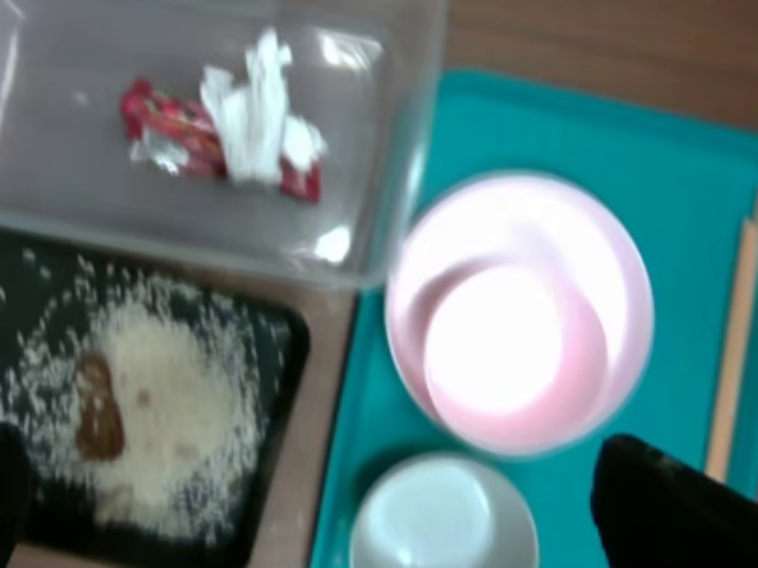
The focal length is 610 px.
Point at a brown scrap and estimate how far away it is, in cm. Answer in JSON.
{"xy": [96, 424], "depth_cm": 39.5}
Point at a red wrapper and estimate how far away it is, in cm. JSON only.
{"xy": [162, 123], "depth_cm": 39.0}
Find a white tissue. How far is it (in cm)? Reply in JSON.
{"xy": [256, 108], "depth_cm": 36.7}
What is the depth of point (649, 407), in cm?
44.0
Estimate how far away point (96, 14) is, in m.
0.417
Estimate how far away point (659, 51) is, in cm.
45.2
